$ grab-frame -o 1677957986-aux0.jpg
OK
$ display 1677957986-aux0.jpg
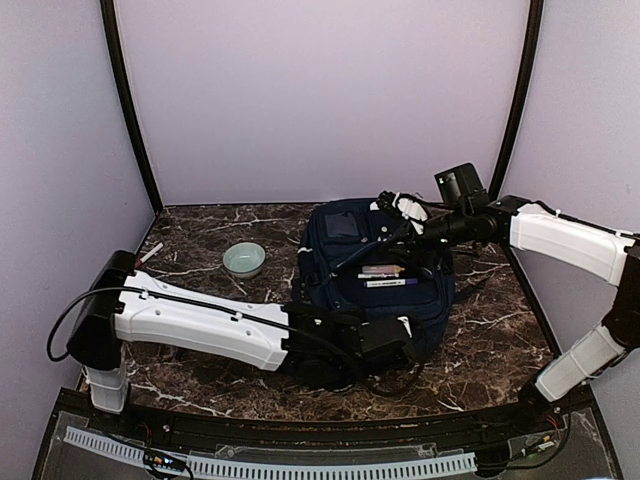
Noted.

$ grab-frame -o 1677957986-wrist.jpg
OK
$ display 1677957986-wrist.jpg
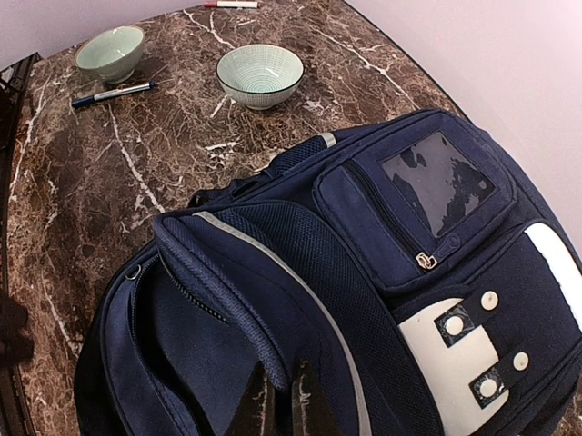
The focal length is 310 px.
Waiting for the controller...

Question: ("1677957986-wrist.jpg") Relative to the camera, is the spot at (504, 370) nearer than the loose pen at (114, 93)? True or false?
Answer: True.

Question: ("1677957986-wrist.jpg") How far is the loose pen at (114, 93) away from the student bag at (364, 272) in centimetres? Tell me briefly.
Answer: 43.5 centimetres

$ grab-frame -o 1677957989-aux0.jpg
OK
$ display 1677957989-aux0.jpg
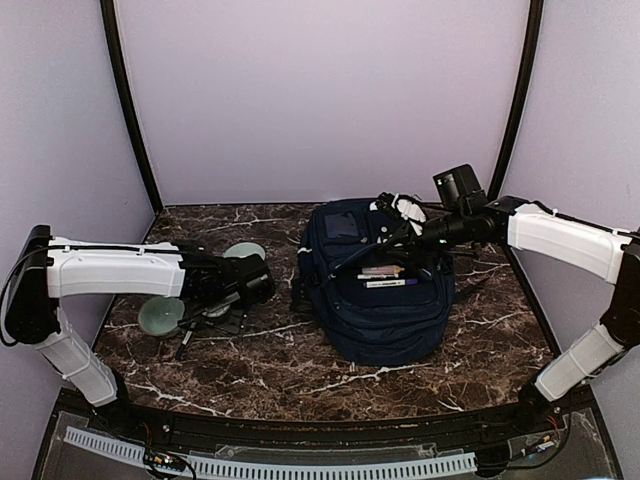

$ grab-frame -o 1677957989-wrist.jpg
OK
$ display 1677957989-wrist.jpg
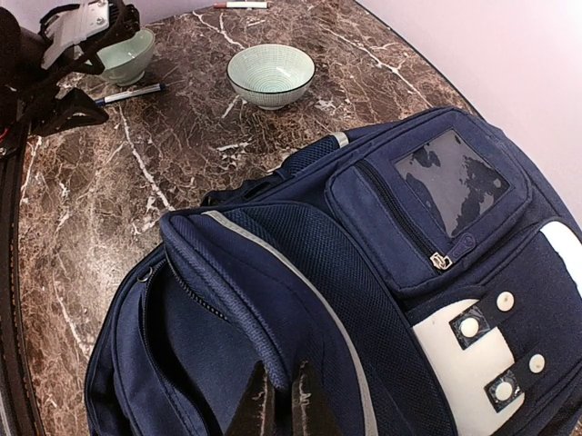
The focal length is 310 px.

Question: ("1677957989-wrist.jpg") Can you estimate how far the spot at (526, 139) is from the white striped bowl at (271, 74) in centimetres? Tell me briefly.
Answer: Looks like 39.8 centimetres.

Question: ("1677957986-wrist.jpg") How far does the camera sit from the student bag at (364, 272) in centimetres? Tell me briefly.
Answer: Depth: 21.0 centimetres.

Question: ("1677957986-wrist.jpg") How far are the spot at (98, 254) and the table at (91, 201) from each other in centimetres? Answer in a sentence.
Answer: My estimate is 7.3 centimetres.

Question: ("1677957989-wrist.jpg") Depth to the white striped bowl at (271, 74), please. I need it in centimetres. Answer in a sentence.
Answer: It's about 39.4 centimetres away.

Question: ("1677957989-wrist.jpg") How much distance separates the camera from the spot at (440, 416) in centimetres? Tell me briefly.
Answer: Looks like 15.4 centimetres.

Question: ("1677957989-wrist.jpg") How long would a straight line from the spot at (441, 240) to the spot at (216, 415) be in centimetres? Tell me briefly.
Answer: 20.1 centimetres or so.

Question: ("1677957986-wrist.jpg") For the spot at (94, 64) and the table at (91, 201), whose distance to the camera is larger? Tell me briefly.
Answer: the spot at (94, 64)

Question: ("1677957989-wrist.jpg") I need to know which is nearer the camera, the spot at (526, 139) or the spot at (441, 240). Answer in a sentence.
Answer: That would be the spot at (441, 240).

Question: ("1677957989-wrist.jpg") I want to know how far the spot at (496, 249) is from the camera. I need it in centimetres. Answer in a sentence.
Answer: The spot at (496, 249) sits about 20.9 centimetres away.

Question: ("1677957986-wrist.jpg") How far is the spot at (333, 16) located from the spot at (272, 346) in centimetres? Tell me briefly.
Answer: Straight line: 66.2 centimetres.

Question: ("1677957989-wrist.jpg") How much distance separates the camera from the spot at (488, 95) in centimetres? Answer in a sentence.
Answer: The camera is 40.9 centimetres from the spot at (488, 95).

